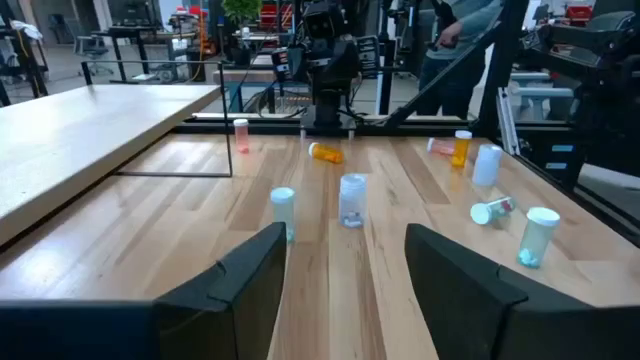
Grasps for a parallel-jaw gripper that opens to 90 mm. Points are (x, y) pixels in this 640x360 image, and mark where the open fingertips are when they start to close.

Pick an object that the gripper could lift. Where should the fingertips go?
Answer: [[523, 219], [552, 258]]

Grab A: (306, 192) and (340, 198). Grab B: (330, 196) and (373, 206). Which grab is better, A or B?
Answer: B

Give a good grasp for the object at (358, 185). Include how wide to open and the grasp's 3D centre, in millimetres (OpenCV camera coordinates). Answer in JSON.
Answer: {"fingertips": [[330, 209], [370, 192]], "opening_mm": 70, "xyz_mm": [36, 22, 406]}

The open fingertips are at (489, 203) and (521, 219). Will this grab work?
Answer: Yes

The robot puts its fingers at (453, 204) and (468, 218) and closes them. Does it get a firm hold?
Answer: No

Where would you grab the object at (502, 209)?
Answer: [[459, 209], [506, 225]]

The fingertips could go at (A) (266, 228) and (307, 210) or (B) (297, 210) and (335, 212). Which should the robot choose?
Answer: A

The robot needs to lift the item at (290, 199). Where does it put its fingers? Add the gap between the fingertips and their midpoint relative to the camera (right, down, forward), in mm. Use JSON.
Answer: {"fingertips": [[264, 216], [303, 217]], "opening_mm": 45, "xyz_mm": [-44, 39, 374]}

